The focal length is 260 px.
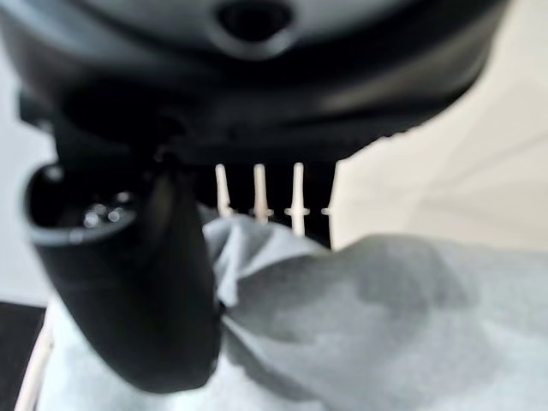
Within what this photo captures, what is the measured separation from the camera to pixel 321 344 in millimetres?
126

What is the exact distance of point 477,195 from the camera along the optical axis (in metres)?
0.29

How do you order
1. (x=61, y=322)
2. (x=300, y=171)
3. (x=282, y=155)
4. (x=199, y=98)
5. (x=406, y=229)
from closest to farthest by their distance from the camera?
(x=199, y=98)
(x=282, y=155)
(x=300, y=171)
(x=61, y=322)
(x=406, y=229)

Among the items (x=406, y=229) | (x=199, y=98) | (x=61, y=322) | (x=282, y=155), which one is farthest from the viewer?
(x=406, y=229)

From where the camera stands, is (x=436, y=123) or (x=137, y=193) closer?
(x=137, y=193)

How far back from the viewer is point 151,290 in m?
0.07

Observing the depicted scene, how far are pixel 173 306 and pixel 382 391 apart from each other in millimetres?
107

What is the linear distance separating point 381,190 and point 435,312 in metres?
0.30

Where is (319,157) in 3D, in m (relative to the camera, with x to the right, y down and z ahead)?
(0.014, -0.017, 0.078)

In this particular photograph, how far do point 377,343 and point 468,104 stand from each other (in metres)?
0.34

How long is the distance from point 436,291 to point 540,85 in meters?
0.29

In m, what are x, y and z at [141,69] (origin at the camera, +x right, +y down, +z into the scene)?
(-0.024, -0.026, 0.047)

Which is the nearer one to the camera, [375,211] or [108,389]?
[108,389]

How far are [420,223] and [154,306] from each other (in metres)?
0.34

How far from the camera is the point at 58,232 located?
0.06m

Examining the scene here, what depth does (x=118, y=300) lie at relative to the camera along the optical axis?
0.07 m

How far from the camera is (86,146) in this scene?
6.3 cm

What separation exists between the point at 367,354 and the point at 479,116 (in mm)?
326

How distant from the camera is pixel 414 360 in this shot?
0.12 meters

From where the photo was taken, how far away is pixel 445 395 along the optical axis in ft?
0.38

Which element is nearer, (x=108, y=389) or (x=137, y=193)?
(x=137, y=193)

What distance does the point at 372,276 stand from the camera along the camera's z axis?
0.429 feet

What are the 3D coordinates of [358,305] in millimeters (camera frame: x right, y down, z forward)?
(42, 44, 127)
